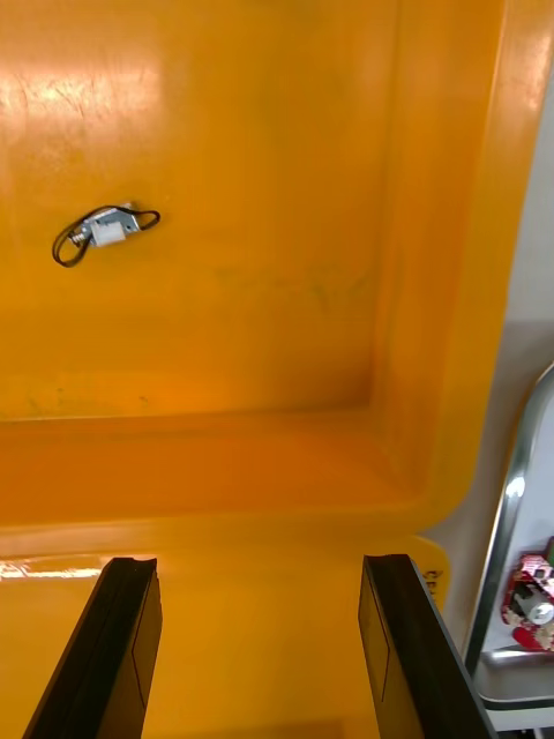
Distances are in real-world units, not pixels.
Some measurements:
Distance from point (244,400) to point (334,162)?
11 cm
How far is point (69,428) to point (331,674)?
25 cm
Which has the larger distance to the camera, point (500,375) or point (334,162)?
point (500,375)
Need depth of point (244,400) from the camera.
22 cm
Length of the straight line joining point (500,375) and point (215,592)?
20 cm
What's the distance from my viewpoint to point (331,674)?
31 cm
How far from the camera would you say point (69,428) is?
21 cm
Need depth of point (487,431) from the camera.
24 cm
